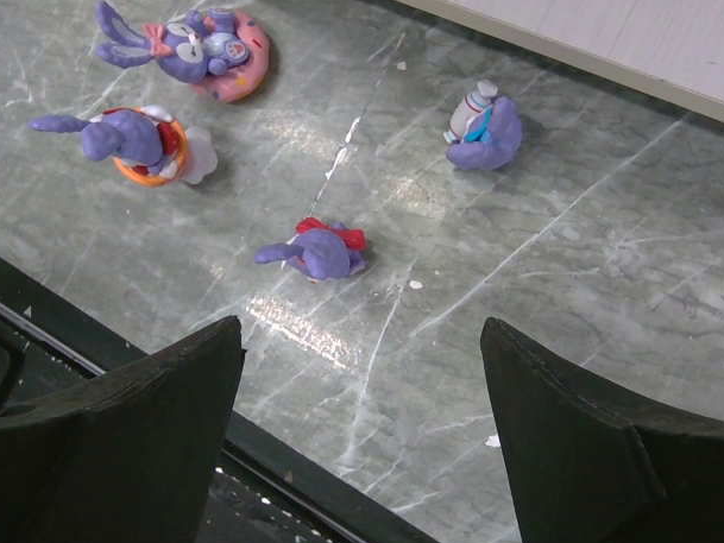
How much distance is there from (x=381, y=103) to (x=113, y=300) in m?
0.235

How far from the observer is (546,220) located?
0.918 ft

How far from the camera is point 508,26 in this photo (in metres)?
0.228

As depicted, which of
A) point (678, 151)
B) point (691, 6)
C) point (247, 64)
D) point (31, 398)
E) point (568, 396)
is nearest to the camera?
point (568, 396)

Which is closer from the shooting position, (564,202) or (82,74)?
(564,202)

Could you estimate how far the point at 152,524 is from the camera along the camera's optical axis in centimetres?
9.3

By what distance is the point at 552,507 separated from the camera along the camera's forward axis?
0.087 m

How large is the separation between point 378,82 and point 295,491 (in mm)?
281

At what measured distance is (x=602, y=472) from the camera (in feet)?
0.219

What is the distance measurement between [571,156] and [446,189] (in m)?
0.077

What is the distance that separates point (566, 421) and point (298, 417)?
25.1 cm

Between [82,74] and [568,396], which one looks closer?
[568,396]

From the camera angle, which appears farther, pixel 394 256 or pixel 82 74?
pixel 82 74

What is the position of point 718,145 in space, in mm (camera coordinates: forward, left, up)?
(261, -206, 73)

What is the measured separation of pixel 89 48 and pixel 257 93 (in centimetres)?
14.3

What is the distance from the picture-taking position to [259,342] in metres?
0.317

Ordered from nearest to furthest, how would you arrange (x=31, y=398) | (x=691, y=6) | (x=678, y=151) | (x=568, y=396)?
(x=568, y=396) → (x=691, y=6) → (x=678, y=151) → (x=31, y=398)

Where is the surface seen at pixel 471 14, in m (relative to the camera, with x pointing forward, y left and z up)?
(0.233, -0.055, 0.130)

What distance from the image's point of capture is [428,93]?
0.298m

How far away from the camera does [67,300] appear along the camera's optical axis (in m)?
0.351

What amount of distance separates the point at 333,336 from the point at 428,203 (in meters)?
0.105

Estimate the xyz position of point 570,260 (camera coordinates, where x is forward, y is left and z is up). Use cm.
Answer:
(27.6, -12.5, 0.6)

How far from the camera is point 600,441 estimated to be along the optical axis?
6.7cm
